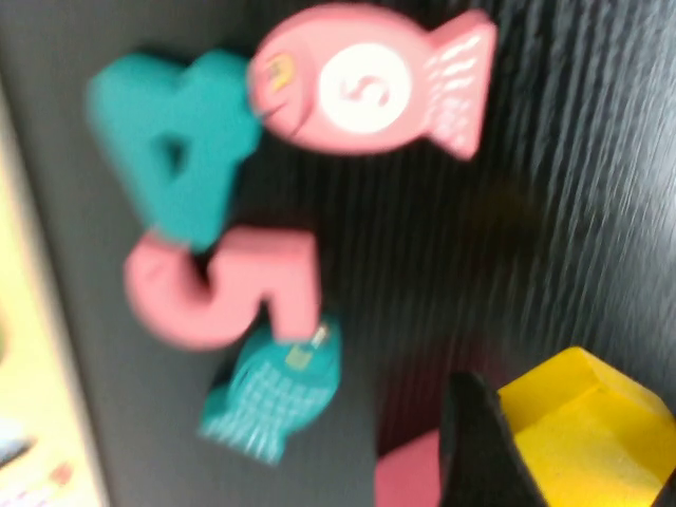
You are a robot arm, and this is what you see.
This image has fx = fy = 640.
Query: Can you tell how far the pink fish at (x=364, y=89) is from the camera, in millimeters?
Result: It's 110 millimeters away.
Query: Can you tell how far the surface at (x=35, y=388) is from the camera, in millimeters?
Result: It's 173 millimeters away.
Query: Can you tell how far the surface at (x=105, y=329) is from the camera, in millimeters?
Result: It's 161 millimeters away.
Query: Can you tell how far the teal fish at (x=276, y=392) is from the camera, in millimeters?
Result: It's 149 millimeters away.
Query: Can you tell how far the surface at (x=477, y=289) is from the camera, in millimeters?
Result: It's 144 millimeters away.
Query: Can you tell how far the surface at (x=472, y=275) is from the camera, in millimeters?
Result: It's 142 millimeters away.
Query: How much distance separates the camera from the surface at (x=507, y=42), in millimeters?
Result: Looks like 115 millimeters.
